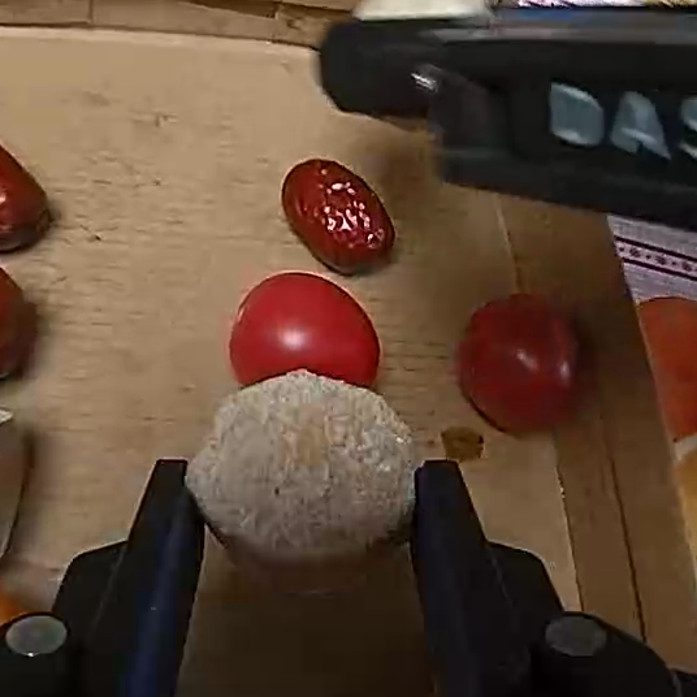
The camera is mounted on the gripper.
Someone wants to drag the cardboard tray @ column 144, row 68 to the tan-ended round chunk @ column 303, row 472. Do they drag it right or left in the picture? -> right
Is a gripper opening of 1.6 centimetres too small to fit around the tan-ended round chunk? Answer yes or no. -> Yes.
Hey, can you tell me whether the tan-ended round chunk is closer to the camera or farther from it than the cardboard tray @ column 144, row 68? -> closer
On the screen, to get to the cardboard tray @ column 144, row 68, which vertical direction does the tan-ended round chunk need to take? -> up
